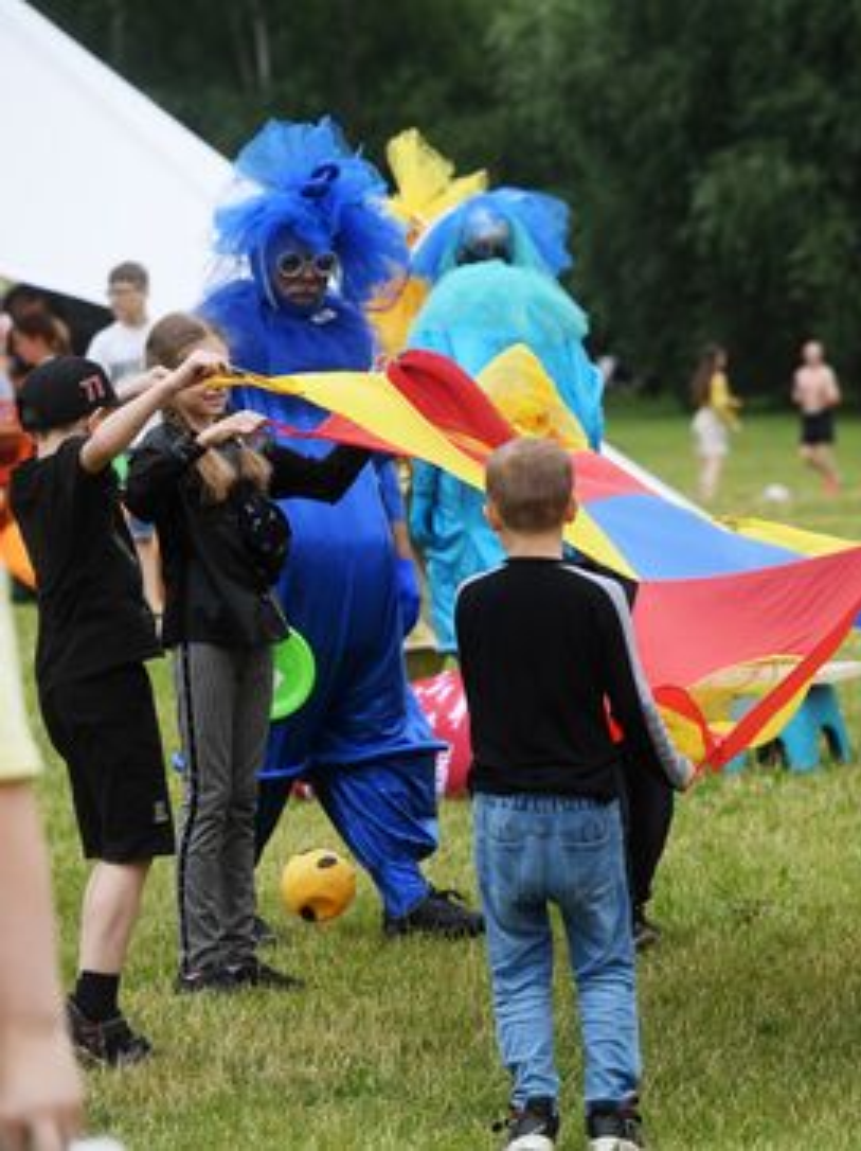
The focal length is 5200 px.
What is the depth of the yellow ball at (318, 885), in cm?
1535.2
